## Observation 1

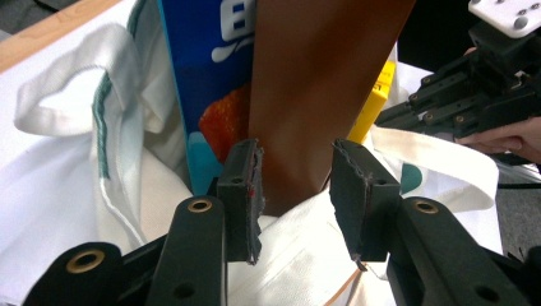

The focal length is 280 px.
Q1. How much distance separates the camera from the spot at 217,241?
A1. 0.059 metres.

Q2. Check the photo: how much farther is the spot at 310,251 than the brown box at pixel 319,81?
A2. 0.032 metres.

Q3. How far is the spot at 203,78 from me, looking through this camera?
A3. 0.134 metres.

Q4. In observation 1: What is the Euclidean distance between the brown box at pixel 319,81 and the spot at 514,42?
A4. 0.172 metres.

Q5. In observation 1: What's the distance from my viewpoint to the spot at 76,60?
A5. 0.123 metres.

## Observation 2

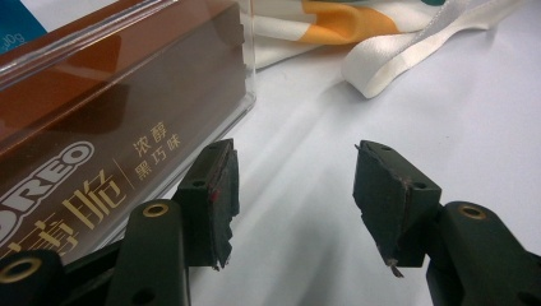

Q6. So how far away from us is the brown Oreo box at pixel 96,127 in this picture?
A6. 0.089 metres.

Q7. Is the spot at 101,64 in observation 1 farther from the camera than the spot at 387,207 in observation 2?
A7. Yes.

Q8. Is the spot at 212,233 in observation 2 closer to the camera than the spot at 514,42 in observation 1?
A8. Yes.

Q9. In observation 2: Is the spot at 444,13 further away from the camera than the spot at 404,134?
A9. No.

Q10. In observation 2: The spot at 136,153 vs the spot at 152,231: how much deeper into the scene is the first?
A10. 0.048 metres.

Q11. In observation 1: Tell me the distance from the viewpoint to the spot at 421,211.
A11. 0.068 metres.

